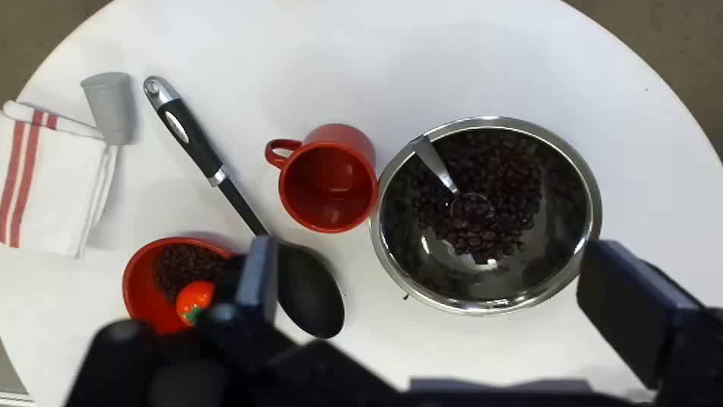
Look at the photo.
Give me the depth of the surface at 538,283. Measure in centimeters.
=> roughly 53.4 centimeters
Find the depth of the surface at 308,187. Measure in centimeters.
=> roughly 55.6 centimeters
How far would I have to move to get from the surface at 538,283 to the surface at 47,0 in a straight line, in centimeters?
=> roughly 134.3 centimeters
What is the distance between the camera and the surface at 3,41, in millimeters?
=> roughly 1363 millimeters
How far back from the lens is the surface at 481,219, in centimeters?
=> roughly 55.2 centimeters
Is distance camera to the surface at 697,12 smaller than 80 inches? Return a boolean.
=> true
